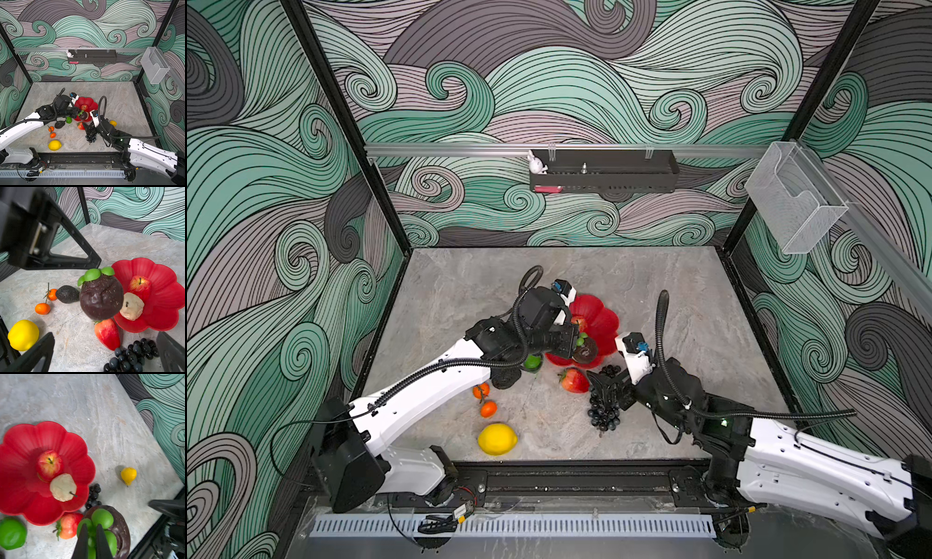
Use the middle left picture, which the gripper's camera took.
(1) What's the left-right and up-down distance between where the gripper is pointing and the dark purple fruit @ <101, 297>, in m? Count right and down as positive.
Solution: [-0.003, -0.019]
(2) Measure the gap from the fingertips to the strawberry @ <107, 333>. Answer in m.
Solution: 0.172
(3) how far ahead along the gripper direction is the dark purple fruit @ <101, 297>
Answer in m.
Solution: 0.030
